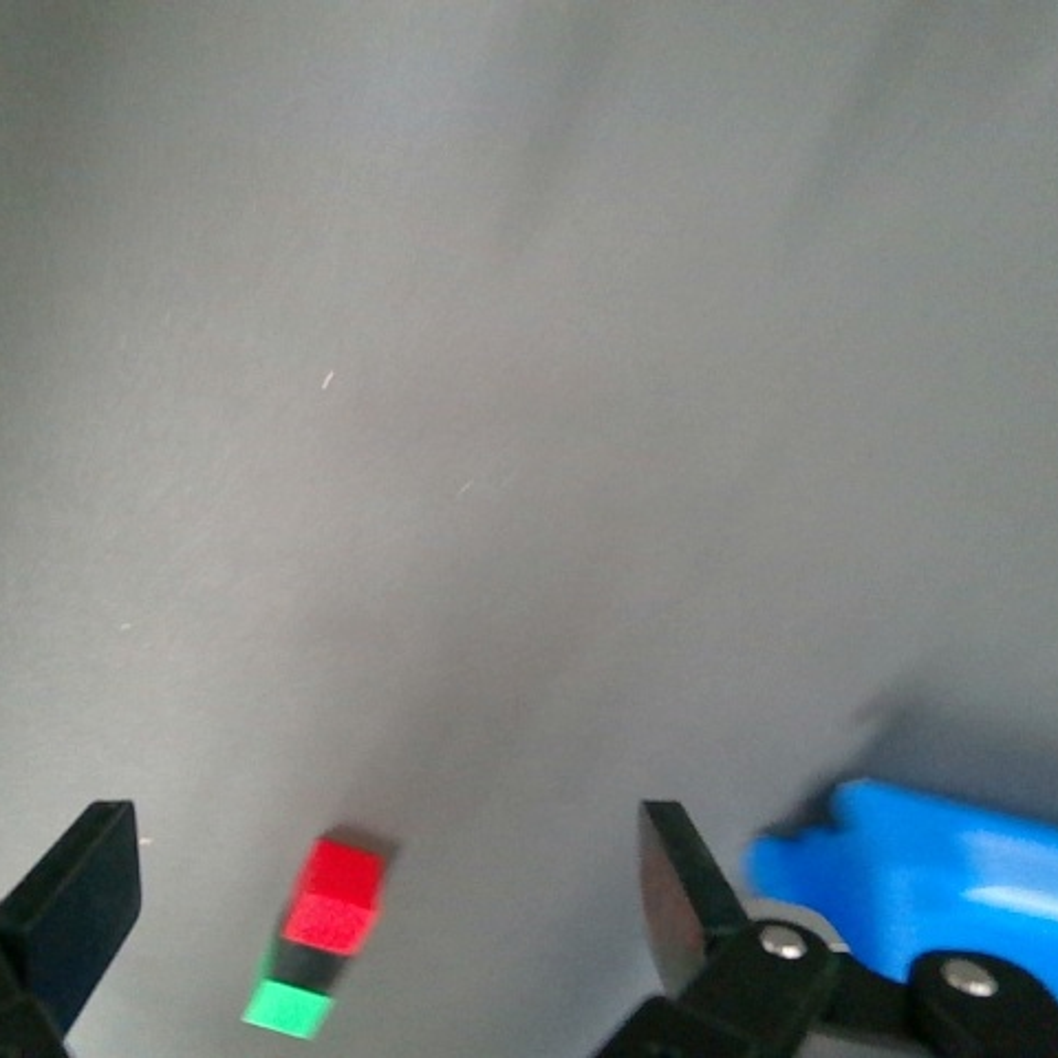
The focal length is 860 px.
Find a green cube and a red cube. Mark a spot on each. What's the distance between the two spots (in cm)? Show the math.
Green cube: pixel (281, 1008), depth ≈ 42.6 cm
Red cube: pixel (336, 904), depth ≈ 38.9 cm
Offset across the image ≈ 7.6 cm
Depth offset = 42.6 − 38.9 = 3.7 cm
Distance = √(offset across the image² + depth offset²) = √(7.6² + 3.7²) = 8.5 cm
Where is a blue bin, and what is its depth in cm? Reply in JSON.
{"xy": [918, 871], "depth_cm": 32.7}
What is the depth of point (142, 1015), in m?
0.461
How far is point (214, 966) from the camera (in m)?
0.446
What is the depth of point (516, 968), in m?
0.443
